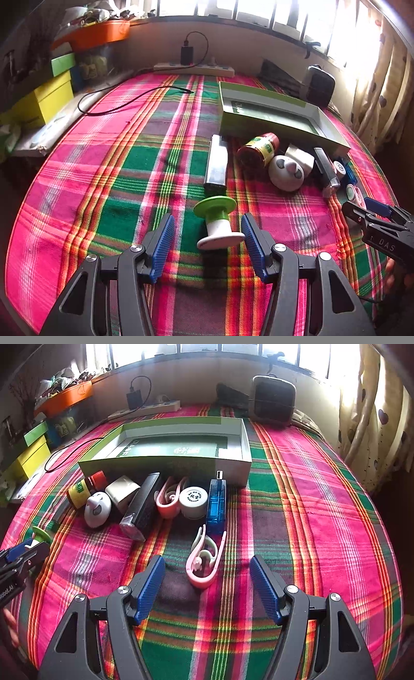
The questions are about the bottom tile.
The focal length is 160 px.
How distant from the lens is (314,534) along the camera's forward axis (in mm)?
136

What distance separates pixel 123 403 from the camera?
0.453 meters

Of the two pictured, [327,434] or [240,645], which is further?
[327,434]

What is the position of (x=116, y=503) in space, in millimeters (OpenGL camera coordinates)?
(-91, 14, -142)

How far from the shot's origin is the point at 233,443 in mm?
239

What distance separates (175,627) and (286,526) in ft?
0.436

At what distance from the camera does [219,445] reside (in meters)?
0.236

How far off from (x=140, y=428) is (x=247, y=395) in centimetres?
39.6

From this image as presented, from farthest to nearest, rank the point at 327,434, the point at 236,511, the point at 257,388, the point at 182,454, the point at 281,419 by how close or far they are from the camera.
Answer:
1. the point at 327,434
2. the point at 281,419
3. the point at 257,388
4. the point at 182,454
5. the point at 236,511

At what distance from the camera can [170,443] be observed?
0.805 feet

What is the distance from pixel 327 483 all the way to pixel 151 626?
0.927ft

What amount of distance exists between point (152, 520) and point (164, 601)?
0.244ft

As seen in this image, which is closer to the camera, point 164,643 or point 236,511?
point 164,643

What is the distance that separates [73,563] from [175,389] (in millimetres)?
592

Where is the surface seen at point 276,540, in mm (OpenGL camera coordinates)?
(65, -21, -135)

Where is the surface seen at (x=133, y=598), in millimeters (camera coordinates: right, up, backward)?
(-36, -41, -66)

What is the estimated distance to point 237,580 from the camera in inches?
4.50

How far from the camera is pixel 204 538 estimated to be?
11.8cm

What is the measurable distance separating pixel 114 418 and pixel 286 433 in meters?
0.531

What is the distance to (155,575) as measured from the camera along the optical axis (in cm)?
9.4

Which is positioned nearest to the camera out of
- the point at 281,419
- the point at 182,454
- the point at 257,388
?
the point at 182,454

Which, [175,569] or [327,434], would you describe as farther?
[327,434]

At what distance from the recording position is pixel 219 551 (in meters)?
0.111
